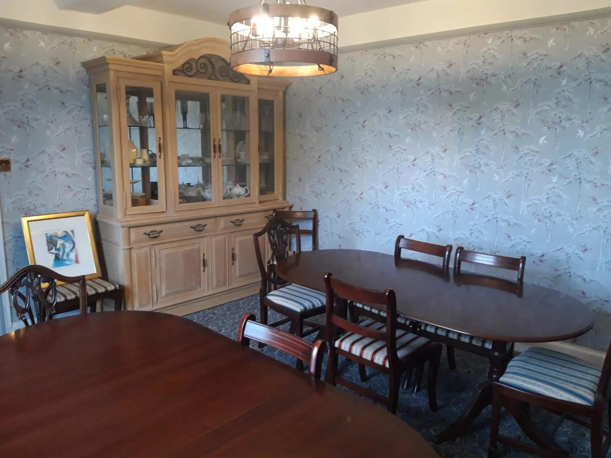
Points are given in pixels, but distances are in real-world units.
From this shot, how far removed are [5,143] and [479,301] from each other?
314 centimetres

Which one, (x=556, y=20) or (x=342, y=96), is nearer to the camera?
(x=556, y=20)

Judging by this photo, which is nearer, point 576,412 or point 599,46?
point 576,412

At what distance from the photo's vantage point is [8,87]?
3.04m

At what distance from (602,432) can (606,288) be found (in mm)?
1218

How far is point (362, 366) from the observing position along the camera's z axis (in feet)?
9.00

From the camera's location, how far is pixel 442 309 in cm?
214

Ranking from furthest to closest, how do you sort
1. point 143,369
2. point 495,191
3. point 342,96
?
1. point 342,96
2. point 495,191
3. point 143,369

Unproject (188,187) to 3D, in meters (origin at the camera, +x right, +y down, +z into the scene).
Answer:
(-0.97, -0.34, 3.75)

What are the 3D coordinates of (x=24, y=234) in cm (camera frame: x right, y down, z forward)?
(-197, 4, 317)

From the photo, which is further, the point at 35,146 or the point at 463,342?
the point at 35,146

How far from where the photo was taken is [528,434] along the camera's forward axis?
205cm

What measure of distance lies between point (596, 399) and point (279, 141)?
329cm

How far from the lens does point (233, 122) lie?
3998 mm

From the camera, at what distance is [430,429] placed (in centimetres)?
236

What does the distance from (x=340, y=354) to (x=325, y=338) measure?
0.31m

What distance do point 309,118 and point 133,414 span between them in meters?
3.45

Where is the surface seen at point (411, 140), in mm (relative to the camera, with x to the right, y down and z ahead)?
(836, -697, 3586)

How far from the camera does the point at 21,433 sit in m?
1.17

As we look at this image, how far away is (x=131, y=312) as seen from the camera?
2008mm

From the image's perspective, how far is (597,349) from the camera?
294cm

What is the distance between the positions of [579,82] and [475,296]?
158cm

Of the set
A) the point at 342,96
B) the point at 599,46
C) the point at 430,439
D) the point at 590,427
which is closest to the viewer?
the point at 590,427
